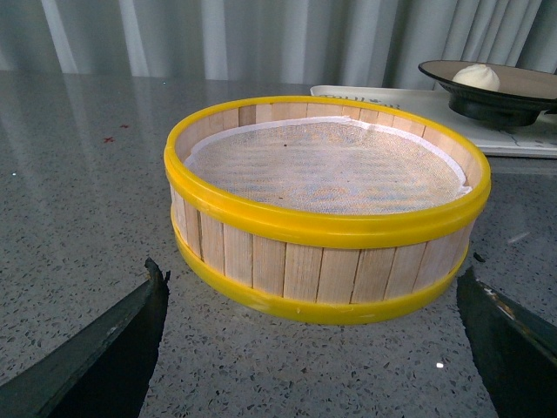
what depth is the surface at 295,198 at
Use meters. Approximately 0.251 meters.
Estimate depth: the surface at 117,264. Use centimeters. Close to 22.4 centimeters.
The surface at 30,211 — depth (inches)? 10.7 inches.
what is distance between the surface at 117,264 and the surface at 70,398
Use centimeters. Around 17.7 centimeters.
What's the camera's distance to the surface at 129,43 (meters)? That's 0.674 meters.
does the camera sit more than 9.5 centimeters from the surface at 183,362 yes
